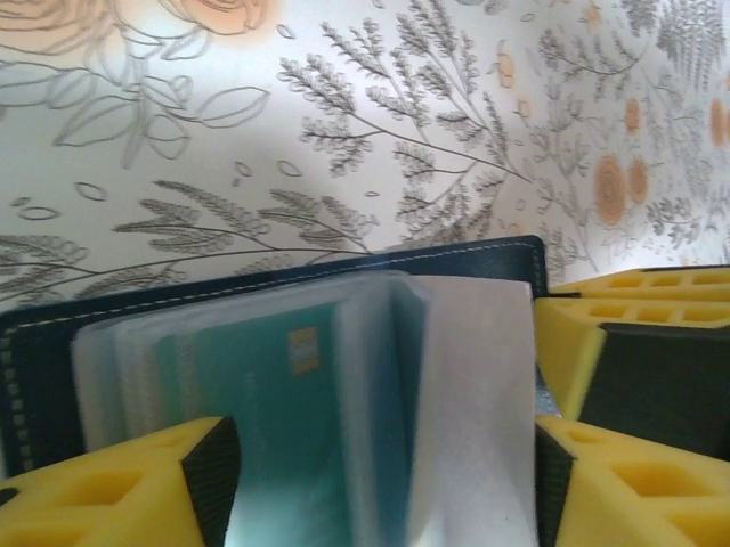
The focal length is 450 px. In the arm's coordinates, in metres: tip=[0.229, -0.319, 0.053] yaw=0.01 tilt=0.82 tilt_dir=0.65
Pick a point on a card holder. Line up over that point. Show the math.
Card holder: at (39, 407)
Where the gripper would land: (318, 412)
Error right in the image ≈ -0.056 m
Error up in the image ≈ 0.010 m
Image right, in the arm's axes = (cos(yaw), sin(yaw)) = (cos(0.01), sin(0.01)) = (1.000, 0.010)
Image up, in the arm's axes = (-sin(yaw), cos(yaw)) = (-0.010, 1.000)
Move = error right × image right + error up × image up = -0.056 × (1.000, 0.010) + 0.010 × (-0.010, 1.000) = (-0.056, 0.009) m
Goal = tip + move = (0.229, -0.319) + (-0.056, 0.009) = (0.173, -0.310) m
Length of the move = √((-0.056)² + 0.009²) = 0.057 m
Already lined up (within 0.02 m)? 0.057 ≥ 0.02, so no
